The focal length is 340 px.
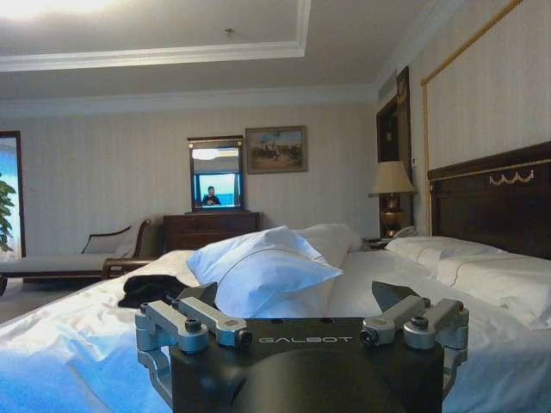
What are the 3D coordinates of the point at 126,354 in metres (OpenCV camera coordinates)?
(-0.396, 0.380, 0.887)

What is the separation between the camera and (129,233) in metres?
4.158

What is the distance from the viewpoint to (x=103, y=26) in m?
2.986

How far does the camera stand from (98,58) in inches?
137.75

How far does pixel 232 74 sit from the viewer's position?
12.822 ft

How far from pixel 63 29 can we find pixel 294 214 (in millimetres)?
3088

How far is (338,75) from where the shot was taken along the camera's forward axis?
4.062 meters

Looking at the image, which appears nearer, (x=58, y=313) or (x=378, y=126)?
(x=58, y=313)

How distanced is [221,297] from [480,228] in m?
1.766

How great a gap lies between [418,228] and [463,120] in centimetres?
114.5

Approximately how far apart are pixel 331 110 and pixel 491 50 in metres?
2.581

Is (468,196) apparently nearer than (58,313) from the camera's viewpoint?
No

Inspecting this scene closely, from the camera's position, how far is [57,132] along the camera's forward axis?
454.3 cm

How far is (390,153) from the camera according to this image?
4.271 m

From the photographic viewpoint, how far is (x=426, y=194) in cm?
290.7

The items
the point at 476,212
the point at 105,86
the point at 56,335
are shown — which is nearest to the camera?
the point at 56,335

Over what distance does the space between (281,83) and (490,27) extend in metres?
2.631

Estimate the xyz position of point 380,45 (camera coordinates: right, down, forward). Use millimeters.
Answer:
(1020, -1632, 3322)

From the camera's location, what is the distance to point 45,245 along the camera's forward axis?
4566mm

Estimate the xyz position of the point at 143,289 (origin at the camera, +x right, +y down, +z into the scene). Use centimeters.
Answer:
(-48.1, 28.5, 122.0)

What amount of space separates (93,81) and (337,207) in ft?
10.971

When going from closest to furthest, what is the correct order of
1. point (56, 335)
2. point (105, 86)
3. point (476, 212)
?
point (56, 335), point (476, 212), point (105, 86)
